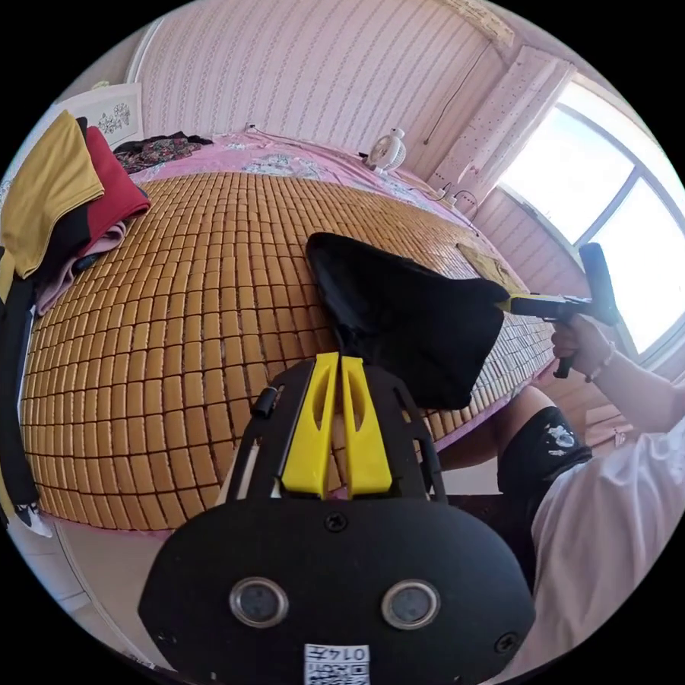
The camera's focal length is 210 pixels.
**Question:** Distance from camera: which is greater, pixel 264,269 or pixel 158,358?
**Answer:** pixel 264,269

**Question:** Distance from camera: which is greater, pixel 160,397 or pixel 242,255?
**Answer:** pixel 242,255

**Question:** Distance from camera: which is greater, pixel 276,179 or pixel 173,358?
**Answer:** pixel 276,179

